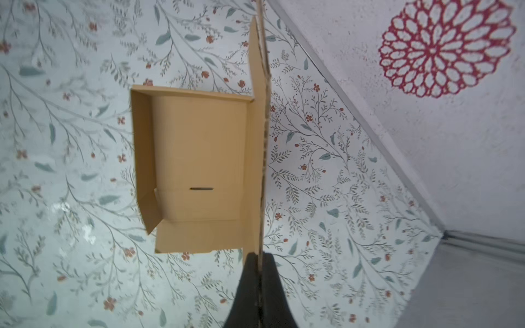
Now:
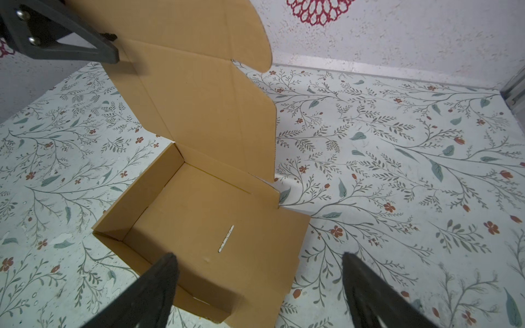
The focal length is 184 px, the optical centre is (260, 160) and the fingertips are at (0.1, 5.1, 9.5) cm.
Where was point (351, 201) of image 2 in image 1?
[293, 260]
